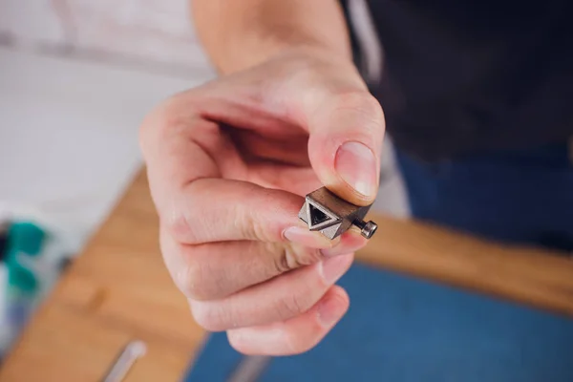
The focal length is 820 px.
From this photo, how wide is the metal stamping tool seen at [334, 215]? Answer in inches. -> roughly 0.5 in
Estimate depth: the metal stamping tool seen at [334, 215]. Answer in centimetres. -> Roughly 22.8 cm from the viewpoint.
